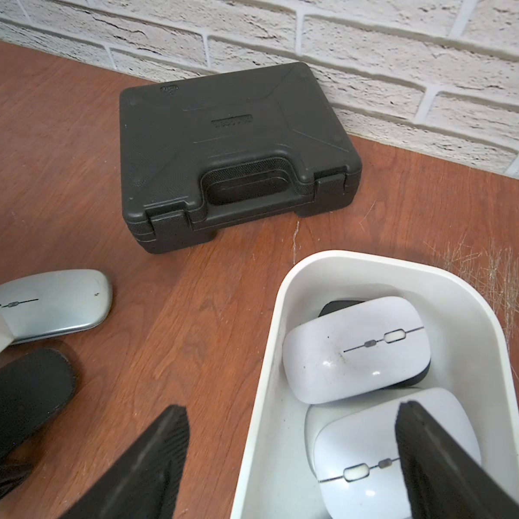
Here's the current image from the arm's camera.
How much must you move, and which ways, to put your fingers on the storage box at (278, 487)? Reply in plain English.
Answer: In the end effector's own frame, reaching the storage box at (278, 487) takes a move of 12 millimetres to the left, 146 millimetres down and 55 millimetres forward.
what's the side-to-side gap from the fingers to the mouse at (361, 348)
Reply in plain English.
Answer: To be in line with the mouse at (361, 348), the fingertips should slide 48 millimetres to the right.
Question for the scene: gripper goes 71 millimetres ahead in its facing direction — is the mouse at (361, 348) still beyond it? Write 1 for yes and 0 for no.
Answer: 1
